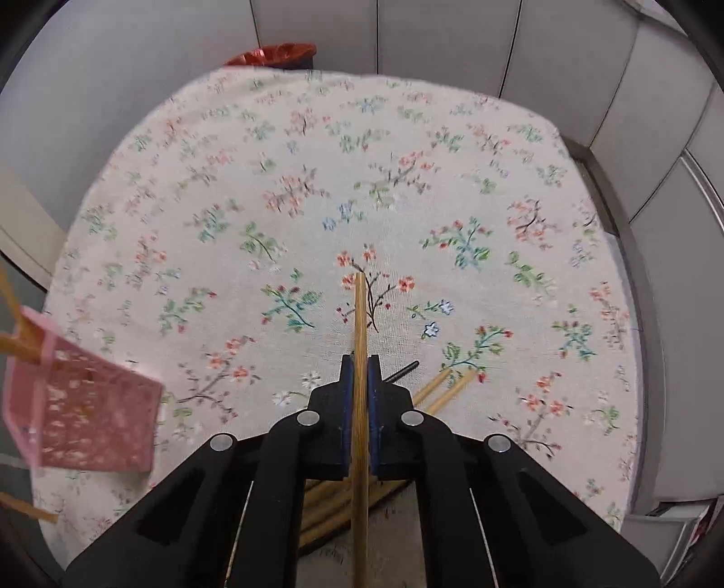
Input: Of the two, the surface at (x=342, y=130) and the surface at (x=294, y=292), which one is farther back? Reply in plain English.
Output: The surface at (x=342, y=130) is more distant.
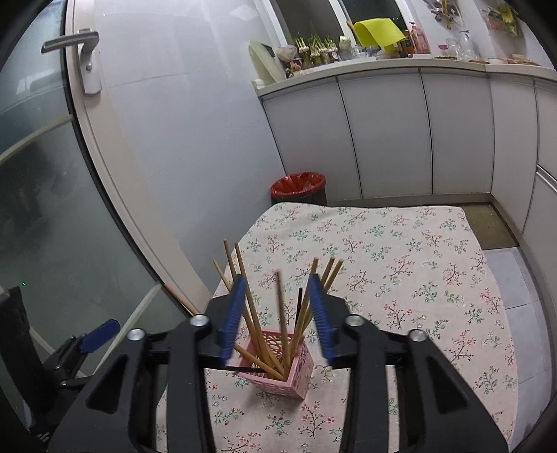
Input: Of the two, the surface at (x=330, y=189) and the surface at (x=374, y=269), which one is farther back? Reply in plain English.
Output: The surface at (x=330, y=189) is more distant.
